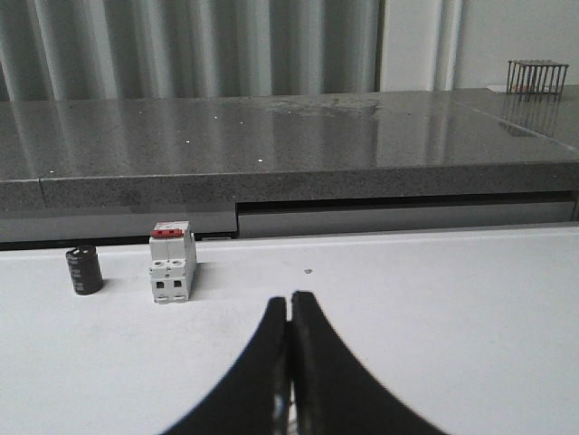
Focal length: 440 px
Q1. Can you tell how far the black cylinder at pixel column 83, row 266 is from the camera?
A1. 18.4 inches

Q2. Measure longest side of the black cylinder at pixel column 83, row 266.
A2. 2.0 inches

